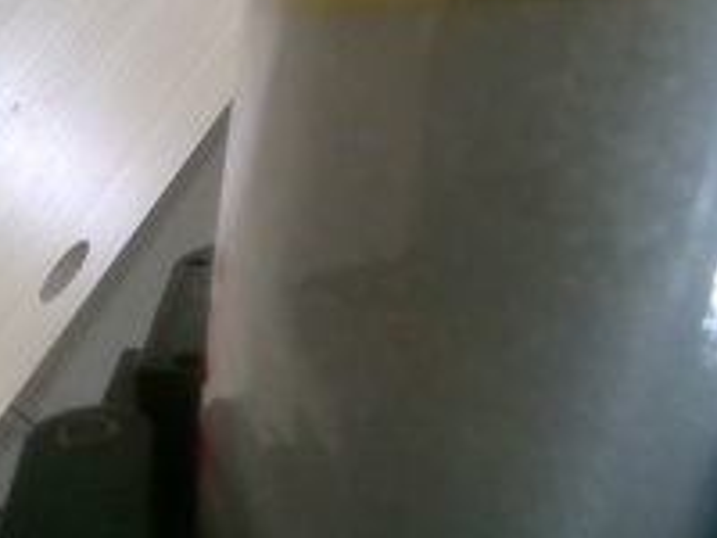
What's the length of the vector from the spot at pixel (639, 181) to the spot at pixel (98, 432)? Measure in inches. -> 2.1
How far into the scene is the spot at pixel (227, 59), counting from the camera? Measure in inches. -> 21.7
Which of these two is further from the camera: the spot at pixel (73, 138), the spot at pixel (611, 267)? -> spot at pixel (73, 138)
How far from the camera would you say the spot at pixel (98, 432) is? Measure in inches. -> 3.0
